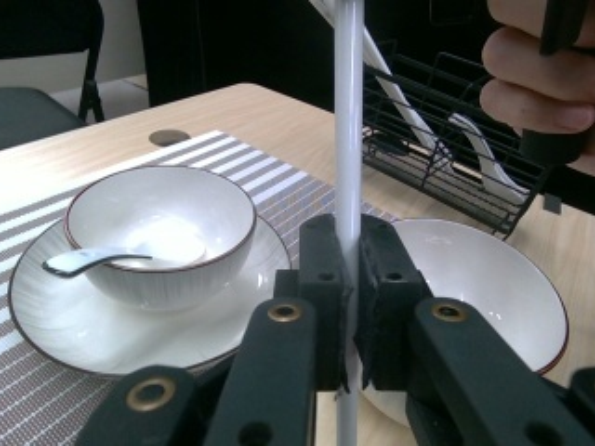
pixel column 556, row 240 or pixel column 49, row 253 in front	pixel column 49, row 253
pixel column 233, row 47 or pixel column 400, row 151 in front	pixel column 400, row 151
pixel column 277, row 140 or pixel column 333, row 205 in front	pixel column 333, row 205
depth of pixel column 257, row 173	45.8 centimetres
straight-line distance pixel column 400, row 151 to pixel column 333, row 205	11.2 centimetres
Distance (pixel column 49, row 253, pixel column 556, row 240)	48.8 centimetres
